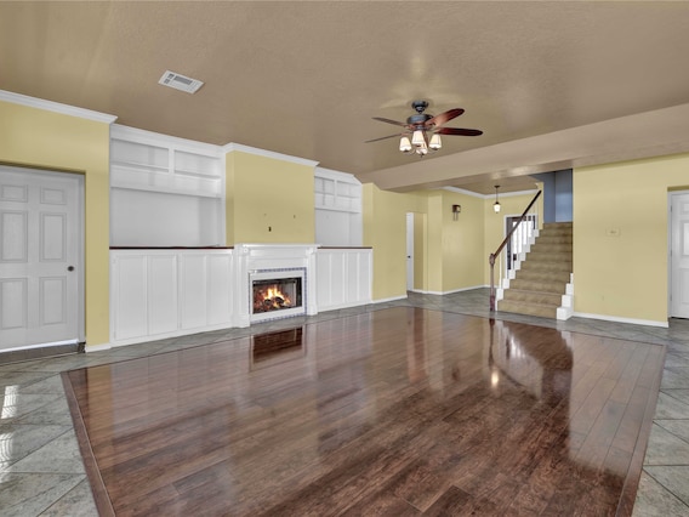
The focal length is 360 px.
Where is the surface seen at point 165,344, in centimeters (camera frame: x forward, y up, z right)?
(485, -113, -235)

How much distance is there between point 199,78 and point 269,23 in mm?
1237

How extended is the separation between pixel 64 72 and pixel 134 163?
1.86 metres

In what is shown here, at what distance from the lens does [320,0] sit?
7.86 feet

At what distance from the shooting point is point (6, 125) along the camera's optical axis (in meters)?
4.00

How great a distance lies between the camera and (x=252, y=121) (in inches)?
187

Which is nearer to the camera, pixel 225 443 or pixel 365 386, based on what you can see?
pixel 225 443

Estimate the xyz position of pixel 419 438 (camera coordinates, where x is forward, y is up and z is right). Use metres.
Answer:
(2.34, -1.19, 0.50)

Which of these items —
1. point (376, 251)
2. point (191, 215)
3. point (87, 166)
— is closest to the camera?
point (87, 166)

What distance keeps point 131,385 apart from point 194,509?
207 cm

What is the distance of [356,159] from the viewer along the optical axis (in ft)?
21.6

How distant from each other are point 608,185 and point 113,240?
777 centimetres

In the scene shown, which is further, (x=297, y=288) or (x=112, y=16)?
(x=297, y=288)

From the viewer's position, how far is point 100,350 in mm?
4559

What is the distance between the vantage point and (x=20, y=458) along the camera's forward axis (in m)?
2.26

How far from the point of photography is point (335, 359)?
404 cm

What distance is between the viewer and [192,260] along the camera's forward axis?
538 centimetres

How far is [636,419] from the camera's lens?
253cm

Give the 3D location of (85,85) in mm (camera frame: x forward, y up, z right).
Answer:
(3755, 1754, -2615)

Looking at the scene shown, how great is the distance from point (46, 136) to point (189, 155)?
73.1 inches

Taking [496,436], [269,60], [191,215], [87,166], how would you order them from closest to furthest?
[496,436] < [269,60] < [87,166] < [191,215]

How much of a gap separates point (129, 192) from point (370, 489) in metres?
5.28
